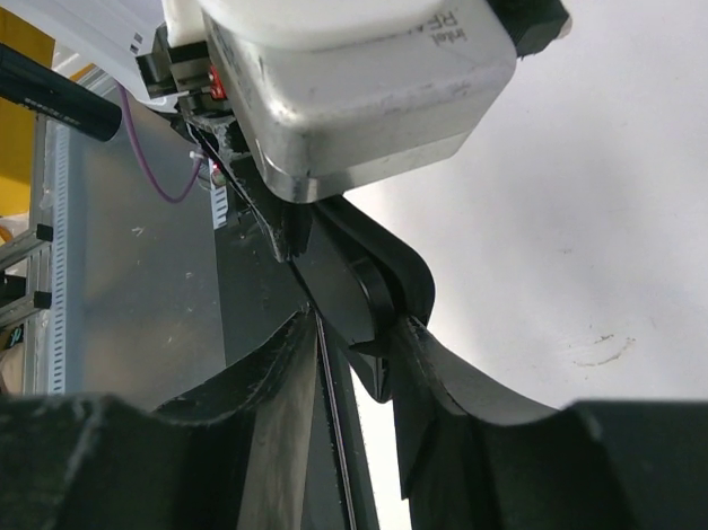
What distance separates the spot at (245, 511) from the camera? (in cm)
Approx. 6.5 cm
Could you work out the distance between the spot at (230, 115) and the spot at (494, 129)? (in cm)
Approx. 36.3 cm
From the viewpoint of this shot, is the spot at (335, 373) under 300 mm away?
No
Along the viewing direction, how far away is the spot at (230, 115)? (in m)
Approx. 0.119 m
